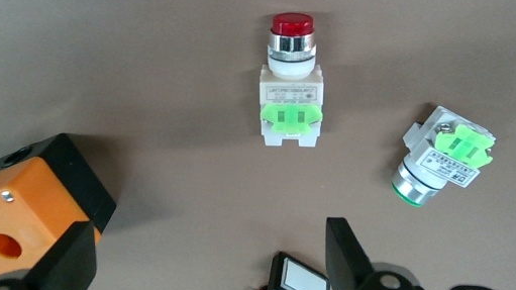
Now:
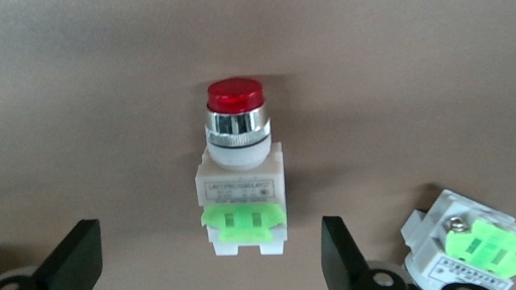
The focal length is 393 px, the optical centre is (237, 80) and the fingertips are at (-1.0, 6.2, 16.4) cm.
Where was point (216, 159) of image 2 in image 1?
[275, 70]
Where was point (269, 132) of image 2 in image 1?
[314, 54]
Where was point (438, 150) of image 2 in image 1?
[437, 77]
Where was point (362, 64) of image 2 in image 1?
[387, 7]
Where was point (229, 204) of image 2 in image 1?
[282, 104]
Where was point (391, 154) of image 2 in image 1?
[401, 78]
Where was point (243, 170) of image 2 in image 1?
[294, 79]
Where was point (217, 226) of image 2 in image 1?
[271, 121]
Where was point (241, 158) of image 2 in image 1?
[294, 70]
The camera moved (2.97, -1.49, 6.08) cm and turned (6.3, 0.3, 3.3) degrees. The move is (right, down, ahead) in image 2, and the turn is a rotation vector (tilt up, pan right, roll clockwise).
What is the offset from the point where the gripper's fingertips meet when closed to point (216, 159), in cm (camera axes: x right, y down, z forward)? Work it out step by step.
Same point in image 1: (275, 70)
Lens distortion: small
Without the rotation = (275, 70) rotated by (-6.3, -0.3, -3.3) degrees = (274, 111)
Disparity in x = 274 − 216 = 58 px
Pixels from centre = 274 − 237 = 37 px
Depth = (focal length × move right − pixels from centre × move ahead) ÷ disparity = (393 × 2.97 − 37 × 6.08) ÷ 58 = (1167.21 − 224.96) ÷ 58 = 942.25 ÷ 58 = 16.2 cm
Right of the camera = (x − centre x) × depth ÷ focal length = (216 − 237) × 16.2 ÷ 393 = -0.9 cm
Down from the camera = (y − centre y) × depth ÷ focal length = (159 − 80) × 16.2 ÷ 393 = 3.3 cm
From the fingertips = (right, down, depth) − fingertips = (-0.9, 3.3, 16.2) − (-1.0, 6.2, 16.4) = (0.1, -2.9, -0.2) cm
Between the fingers? no
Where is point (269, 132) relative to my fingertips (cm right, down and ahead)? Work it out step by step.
Same point in image 1: (314, 54)
Lens distortion: small
Without the rotation = (314, 54) rotated by (-6.3, -0.3, -3.3) degrees = (311, 93)
Disparity in x = 311 − 269 = 42 px
Pixels from centre = 311 − 237 = 74 px
Depth = (focal length × move right − pixels from centre × move ahead) ÷ disparity = (393 × 2.97 − 74 × 6.08) ÷ 42 = (1167.21 − 449.92) ÷ 42 = 717.29 ÷ 42 = 17.1 cm
Right of the camera = (x − centre x) × depth ÷ focal length = (269 − 237) × 17.1 ÷ 393 = 1.4 cm
Down from the camera = (y − centre y) × depth ÷ focal length = (132 − 80) × 17.1 ÷ 393 = 2.3 cm
From the fingertips = (right, down, depth) − fingertips = (1.4, 2.3, 17.1) − (-1.0, 6.2, 16.4) = (2.4, -3.9, 0.7) cm
Between the fingers? no
